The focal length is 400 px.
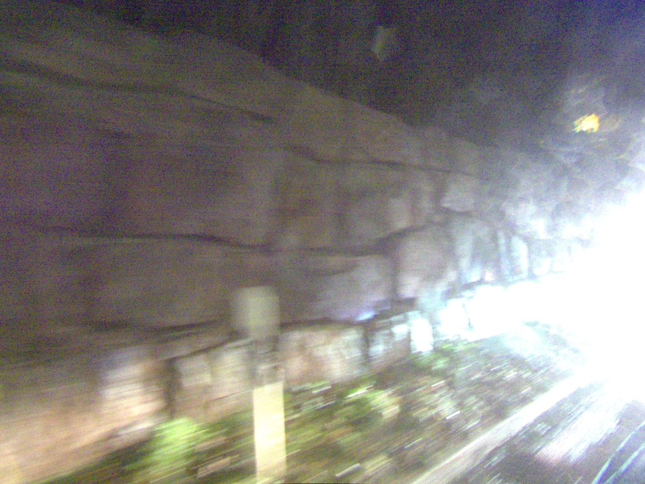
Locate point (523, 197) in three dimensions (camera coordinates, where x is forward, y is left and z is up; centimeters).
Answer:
(623, -313, 67)

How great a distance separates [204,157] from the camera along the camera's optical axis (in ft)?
8.43

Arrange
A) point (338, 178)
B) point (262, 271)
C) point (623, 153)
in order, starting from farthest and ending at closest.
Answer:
point (623, 153) → point (338, 178) → point (262, 271)

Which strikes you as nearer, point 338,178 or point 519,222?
point 338,178

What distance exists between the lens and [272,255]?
2922 millimetres

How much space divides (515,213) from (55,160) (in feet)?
17.4

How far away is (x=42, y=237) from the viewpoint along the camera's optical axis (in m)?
2.00

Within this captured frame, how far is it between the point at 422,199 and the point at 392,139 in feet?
2.31

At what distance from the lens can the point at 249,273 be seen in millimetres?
2767

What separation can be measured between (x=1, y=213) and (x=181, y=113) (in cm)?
109

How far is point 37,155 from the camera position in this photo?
6.66 ft

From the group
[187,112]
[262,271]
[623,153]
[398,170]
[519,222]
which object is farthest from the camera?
[623,153]

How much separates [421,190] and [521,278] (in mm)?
2533

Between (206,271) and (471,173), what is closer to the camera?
(206,271)

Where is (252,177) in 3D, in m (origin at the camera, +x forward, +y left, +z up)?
(2.78, 0.49, 0.43)

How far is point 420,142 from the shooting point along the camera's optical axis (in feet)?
13.6

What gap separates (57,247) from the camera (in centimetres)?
204

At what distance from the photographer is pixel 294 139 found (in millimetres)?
3136

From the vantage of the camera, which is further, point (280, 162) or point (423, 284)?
point (423, 284)

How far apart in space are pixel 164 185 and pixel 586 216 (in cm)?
793

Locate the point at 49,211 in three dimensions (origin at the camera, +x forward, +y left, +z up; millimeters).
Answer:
(2066, 1415, 152)

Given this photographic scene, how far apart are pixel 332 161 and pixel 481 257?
2497 millimetres

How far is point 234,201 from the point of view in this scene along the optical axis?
270cm
